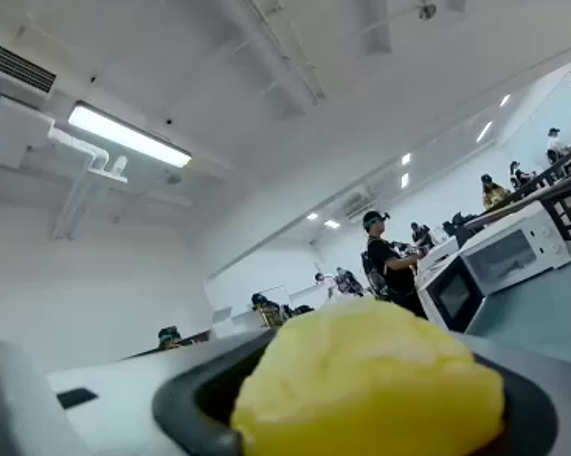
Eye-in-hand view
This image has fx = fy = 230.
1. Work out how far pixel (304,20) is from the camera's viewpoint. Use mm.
1858 mm
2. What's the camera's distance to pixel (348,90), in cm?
266.6 cm
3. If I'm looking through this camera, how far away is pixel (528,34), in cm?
151.5 cm
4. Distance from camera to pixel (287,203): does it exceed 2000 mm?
yes
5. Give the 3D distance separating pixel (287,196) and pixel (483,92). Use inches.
113.7 in
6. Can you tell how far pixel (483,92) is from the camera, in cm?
193.4 cm
